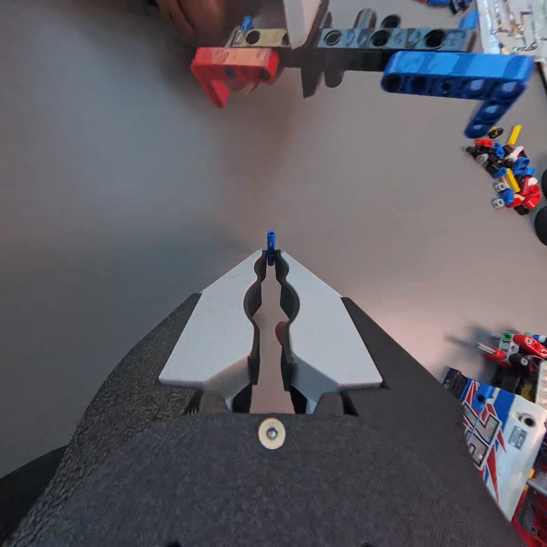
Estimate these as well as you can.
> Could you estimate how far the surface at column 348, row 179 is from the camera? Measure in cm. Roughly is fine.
19 centimeters
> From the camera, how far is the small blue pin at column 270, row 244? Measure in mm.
139 millimeters
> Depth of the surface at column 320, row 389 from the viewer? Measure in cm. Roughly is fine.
7 centimeters
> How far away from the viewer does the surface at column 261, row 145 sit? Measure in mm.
180 millimeters
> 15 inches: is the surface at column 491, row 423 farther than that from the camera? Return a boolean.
False
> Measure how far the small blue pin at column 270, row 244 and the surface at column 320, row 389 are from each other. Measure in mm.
89 millimeters
